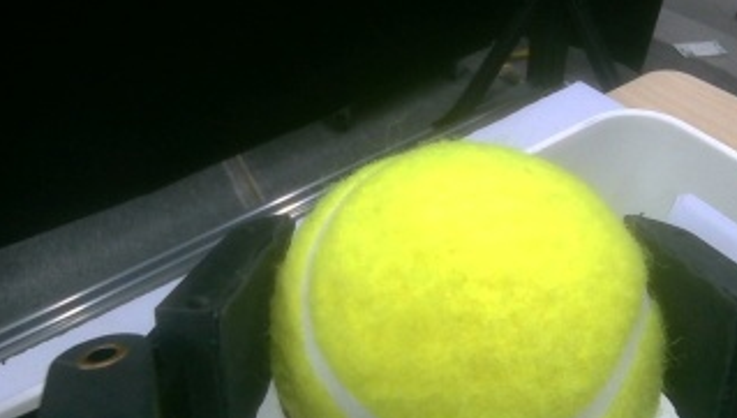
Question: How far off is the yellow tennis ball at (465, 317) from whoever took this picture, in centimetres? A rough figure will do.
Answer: It's roughly 6 cm from the lens.

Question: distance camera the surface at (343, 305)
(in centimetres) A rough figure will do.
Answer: Depth: 7 cm.

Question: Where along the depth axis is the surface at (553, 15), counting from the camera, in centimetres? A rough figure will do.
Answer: Its depth is about 130 cm.

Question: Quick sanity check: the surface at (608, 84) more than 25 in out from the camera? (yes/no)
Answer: Yes.

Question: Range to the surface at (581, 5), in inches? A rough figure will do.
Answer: Looks like 49 in.

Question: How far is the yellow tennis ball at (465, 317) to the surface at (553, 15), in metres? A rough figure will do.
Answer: Looks like 1.43 m.

